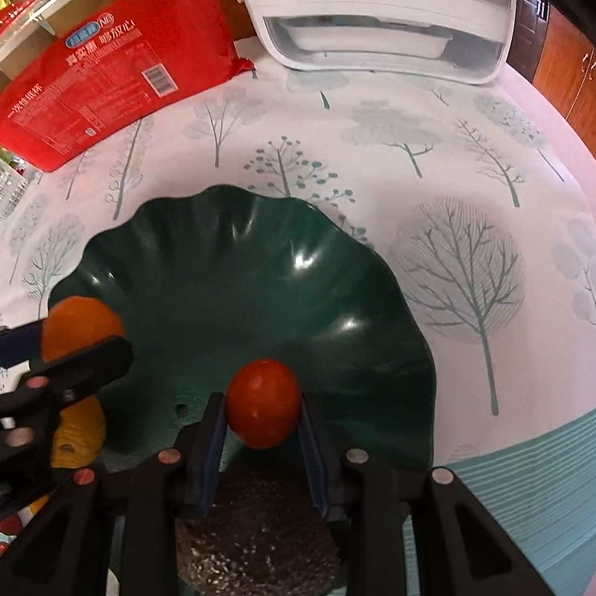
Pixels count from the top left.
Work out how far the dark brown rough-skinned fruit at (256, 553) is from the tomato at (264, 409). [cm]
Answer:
I get 5.4 centimetres.
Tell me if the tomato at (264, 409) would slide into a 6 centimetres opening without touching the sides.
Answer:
yep
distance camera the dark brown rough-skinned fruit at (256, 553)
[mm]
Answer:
Estimated at 73 millimetres.
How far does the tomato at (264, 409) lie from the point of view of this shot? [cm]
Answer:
10.5 centimetres or so.
